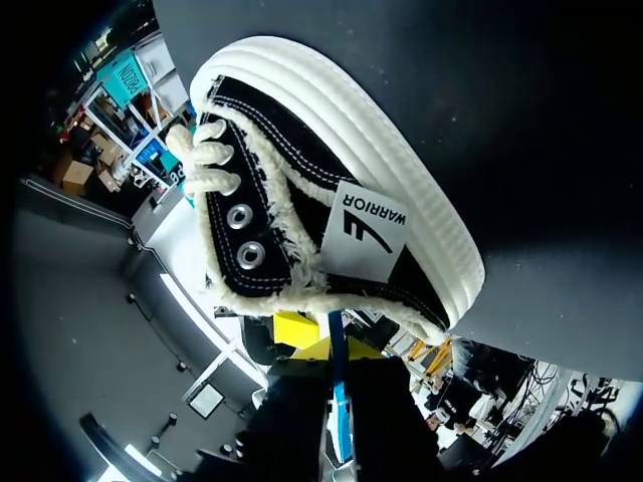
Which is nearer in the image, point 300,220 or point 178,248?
point 300,220

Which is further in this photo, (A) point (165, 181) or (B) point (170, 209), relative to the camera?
(B) point (170, 209)

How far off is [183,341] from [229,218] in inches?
130.57

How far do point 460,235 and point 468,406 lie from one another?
82.95 inches

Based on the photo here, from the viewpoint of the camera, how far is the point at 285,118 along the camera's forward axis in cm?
7.7

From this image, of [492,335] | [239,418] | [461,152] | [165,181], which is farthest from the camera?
[239,418]

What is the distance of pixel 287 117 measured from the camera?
0.253ft

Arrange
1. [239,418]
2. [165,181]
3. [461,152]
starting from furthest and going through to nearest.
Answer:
1. [239,418]
2. [165,181]
3. [461,152]

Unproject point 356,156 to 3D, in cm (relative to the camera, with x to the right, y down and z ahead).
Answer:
(0.9, -4.0, 7.9)

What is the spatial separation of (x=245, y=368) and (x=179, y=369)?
1067mm

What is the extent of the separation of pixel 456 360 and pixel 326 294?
1.669m

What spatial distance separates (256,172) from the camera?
0.281ft

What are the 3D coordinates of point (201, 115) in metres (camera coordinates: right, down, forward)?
(-0.078, -0.082, 0.084)

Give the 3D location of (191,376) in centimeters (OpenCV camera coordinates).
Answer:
(-210.7, 176.5, 218.6)

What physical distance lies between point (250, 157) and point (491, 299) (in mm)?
172

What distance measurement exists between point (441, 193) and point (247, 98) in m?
0.104

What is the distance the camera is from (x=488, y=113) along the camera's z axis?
0.045 meters

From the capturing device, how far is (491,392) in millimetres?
771

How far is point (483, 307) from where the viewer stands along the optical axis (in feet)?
0.437

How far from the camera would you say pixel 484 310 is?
13.5 centimetres

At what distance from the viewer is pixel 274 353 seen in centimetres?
22.7

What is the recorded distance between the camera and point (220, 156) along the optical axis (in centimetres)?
8.6
